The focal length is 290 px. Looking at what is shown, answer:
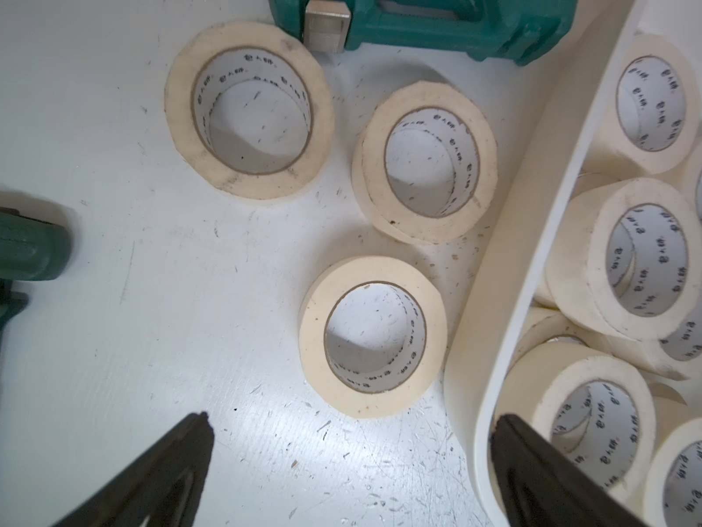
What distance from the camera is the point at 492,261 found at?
23.9cm

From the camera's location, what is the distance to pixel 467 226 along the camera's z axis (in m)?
0.233

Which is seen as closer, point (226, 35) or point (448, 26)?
point (226, 35)

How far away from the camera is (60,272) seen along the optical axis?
205 millimetres

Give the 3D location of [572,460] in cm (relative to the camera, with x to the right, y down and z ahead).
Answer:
(18.5, 15.3, 24.3)

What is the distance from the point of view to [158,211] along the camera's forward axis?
223mm

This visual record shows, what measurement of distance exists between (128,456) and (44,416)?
62 mm

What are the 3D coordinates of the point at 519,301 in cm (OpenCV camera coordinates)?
(10.4, 2.2, 18.0)

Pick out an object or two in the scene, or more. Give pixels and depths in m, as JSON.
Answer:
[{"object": "table", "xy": [116, 137], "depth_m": 0.216}, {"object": "art tape roll", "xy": [374, 335], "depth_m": 0.258}, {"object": "storage box", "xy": [525, 273], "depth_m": 0.183}]

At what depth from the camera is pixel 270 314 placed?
0.240m

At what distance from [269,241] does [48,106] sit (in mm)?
174

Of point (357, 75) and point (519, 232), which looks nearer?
point (519, 232)

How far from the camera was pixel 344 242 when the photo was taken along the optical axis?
0.250m

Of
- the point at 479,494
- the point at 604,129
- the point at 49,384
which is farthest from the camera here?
the point at 604,129

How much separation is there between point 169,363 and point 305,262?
12.6 centimetres

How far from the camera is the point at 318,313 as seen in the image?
0.696 feet

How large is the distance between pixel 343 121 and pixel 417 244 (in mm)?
115

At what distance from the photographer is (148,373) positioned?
0.224 metres
